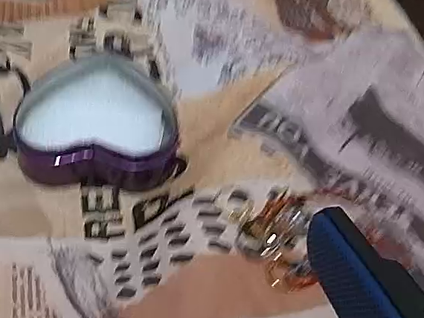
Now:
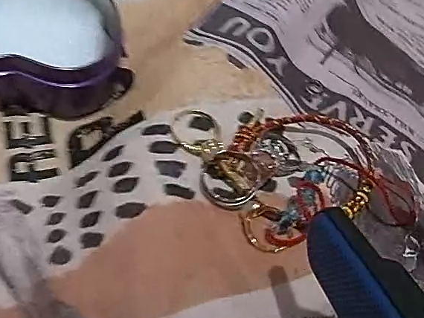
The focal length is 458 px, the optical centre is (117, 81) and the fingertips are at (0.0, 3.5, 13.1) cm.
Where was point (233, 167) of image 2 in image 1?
[262, 230]
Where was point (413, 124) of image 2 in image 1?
[417, 197]
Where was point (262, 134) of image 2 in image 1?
[286, 206]
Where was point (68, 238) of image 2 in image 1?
[132, 280]
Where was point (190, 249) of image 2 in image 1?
[225, 287]
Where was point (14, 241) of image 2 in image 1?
[88, 283]
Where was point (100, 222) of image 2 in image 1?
[158, 268]
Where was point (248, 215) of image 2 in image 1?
[271, 263]
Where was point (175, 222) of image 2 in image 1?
[216, 268]
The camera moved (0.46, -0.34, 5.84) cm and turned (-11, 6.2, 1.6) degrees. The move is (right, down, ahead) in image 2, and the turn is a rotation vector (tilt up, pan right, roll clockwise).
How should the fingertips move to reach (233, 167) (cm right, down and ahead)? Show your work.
In image 1: (262, 230)
Lens distortion: too large to triangulate
Depth by eye ≈ 17.4 cm
Right of the camera ≈ 4.6 cm
Down from the camera ≈ 3.4 cm
Offset = (right, down, depth) - fingertips = (4.6, 3.4, 17.4) - (0.0, 3.5, 13.1) = (4.6, -0.1, 4.3) cm
Between the fingers? no
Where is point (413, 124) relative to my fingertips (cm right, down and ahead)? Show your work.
In image 1: (417, 197)
Lens distortion: too large to triangulate
Depth by eye ≈ 20.5 cm
Right of the camera ≈ 15.7 cm
Down from the camera ≈ 2.3 cm
Offset = (right, down, depth) - fingertips = (15.7, 2.3, 20.5) - (0.0, 3.5, 13.1) = (15.7, -1.2, 7.4) cm
Between the fingers? no
